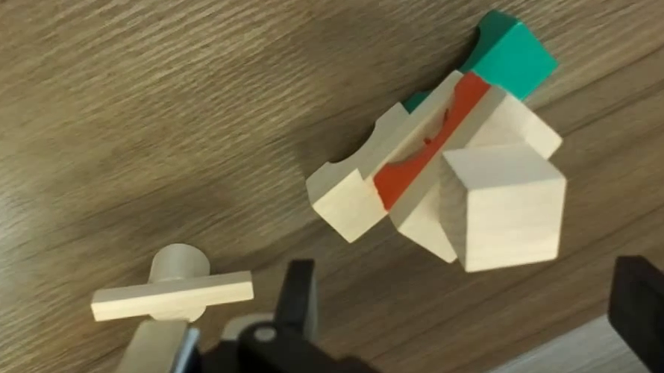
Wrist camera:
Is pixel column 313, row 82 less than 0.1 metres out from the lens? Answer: Nope
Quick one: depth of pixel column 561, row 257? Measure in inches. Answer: The depth is 12.9 inches.
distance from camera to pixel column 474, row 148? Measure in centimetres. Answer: 18.6 centimetres from the camera.
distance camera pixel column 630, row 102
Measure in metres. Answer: I'd say 0.287 metres.
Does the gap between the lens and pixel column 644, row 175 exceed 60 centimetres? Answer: Nope
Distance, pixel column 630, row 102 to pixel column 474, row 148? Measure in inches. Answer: 6.1 inches
